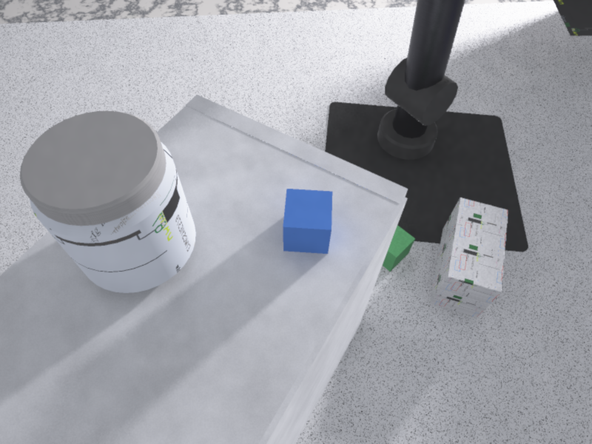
depth of the block located at (307,220)
(in centimetres) Digits only.
30.4
What depth would a depth sensor at the camera report for the jar located at (111,199) (centimetres)? Digits only.
23.2
For this image, determine the depth of point (54,371). (in centimetres) Digits only.
27.9
Where along the depth axis is point (357,227), counting from the camera (centimetres)? Digits only.
34.2
how far is the box located at (471,258) from the jar located at (111,199) in real life
(in centimetres) Digits only.
47.0
From this vantage point, how far off is the box located at (471,258) (centimetres)? Digits only.
56.6
